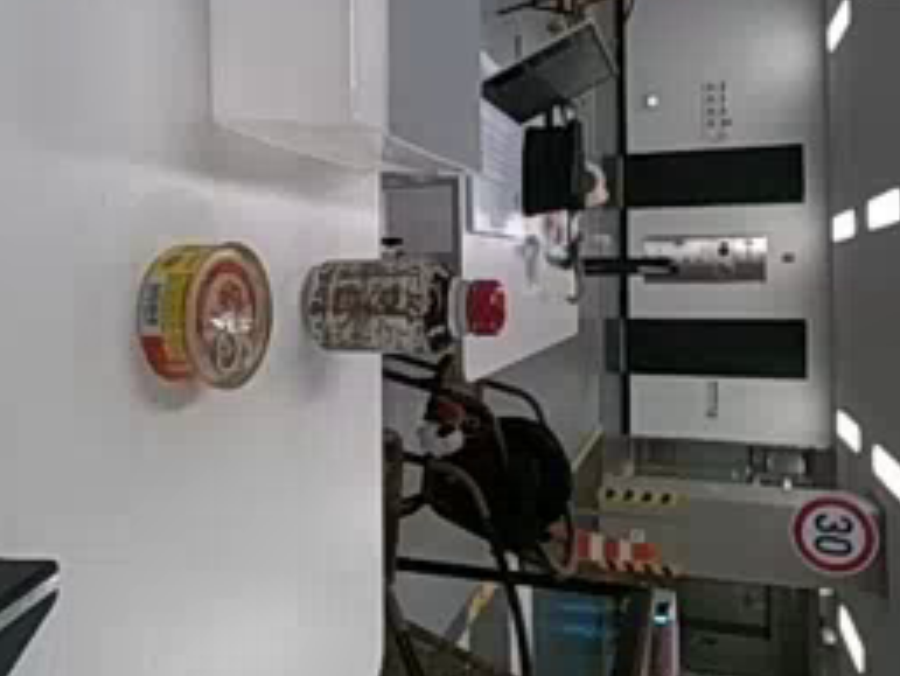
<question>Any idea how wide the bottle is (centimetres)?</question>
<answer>6.5</answer>
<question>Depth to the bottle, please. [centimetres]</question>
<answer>50.9</answer>
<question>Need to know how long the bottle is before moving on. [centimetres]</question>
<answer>13.5</answer>
